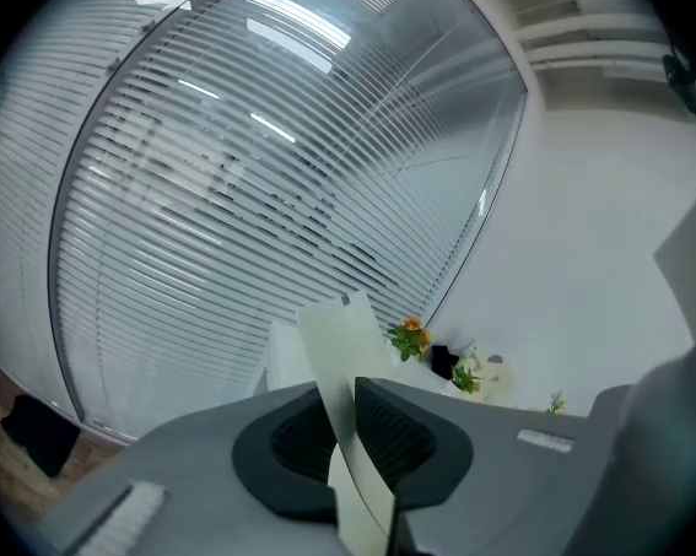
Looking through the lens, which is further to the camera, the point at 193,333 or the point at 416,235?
the point at 416,235

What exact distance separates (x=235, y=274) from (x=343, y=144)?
35.1cm

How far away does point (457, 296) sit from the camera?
2.086ft

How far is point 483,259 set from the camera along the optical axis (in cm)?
64.3

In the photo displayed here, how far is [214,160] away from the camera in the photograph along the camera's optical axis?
26.0 centimetres

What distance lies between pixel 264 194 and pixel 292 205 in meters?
0.06

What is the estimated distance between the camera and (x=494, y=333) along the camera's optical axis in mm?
628

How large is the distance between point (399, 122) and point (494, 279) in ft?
2.36

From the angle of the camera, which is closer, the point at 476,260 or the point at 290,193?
the point at 290,193

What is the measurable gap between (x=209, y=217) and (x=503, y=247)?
3.235 feet

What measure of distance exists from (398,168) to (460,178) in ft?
0.93

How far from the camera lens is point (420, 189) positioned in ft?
1.56

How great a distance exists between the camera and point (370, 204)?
1.393 ft

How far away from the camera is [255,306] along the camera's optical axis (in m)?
0.38

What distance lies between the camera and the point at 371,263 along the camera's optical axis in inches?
18.82

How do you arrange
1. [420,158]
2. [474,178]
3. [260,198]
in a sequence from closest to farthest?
1. [260,198]
2. [420,158]
3. [474,178]

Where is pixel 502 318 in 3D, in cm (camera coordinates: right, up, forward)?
(64.0, -16.1, 62.2)

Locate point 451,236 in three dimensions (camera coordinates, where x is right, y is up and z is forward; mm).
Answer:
(364, 151, 599)

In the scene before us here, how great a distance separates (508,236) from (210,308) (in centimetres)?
104.5

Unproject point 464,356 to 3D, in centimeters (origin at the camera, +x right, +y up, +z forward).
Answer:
(43.7, -29.1, 58.9)

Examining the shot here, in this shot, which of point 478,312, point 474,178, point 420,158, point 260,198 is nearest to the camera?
point 260,198

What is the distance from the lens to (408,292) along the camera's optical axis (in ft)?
1.88

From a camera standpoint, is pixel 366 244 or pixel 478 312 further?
pixel 478 312
